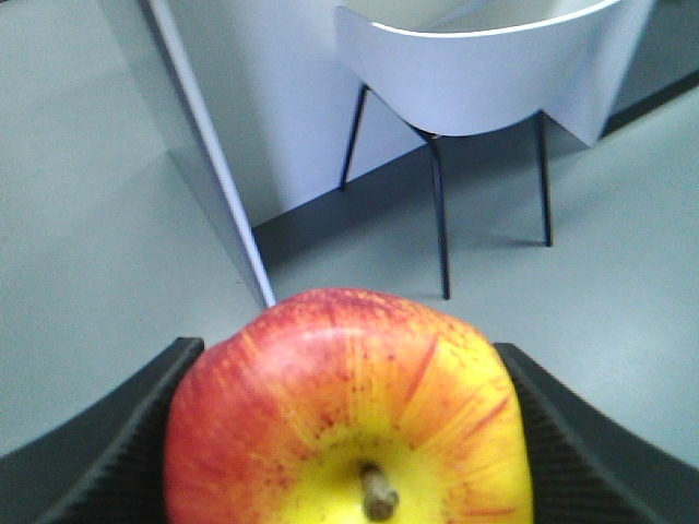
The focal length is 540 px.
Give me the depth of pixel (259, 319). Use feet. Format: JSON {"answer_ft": 0.3}
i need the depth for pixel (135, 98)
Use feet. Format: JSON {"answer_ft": 6.6}
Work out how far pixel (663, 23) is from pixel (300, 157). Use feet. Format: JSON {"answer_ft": 3.5}
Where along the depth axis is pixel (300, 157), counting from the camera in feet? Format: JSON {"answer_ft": 5.0}
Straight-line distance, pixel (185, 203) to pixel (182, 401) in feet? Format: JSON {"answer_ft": 5.5}
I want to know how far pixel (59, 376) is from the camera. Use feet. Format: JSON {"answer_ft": 4.6}
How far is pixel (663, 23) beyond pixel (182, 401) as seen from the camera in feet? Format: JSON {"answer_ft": 4.6}
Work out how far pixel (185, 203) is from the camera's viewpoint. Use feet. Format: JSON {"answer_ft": 5.6}
